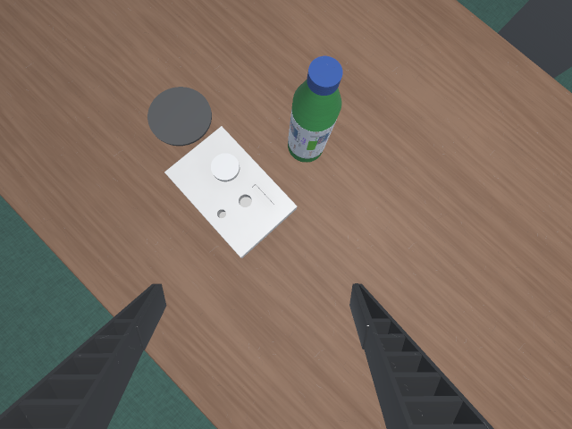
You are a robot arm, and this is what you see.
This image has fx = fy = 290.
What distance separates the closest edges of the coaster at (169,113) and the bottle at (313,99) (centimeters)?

11

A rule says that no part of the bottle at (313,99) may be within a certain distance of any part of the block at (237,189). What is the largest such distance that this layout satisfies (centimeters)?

5

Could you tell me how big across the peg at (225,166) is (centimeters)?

4

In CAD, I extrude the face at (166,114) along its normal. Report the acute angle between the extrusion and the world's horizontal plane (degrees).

90

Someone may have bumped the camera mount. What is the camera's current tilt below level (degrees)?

80

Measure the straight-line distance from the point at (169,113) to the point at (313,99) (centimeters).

23

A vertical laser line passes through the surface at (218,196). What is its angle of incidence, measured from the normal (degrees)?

0

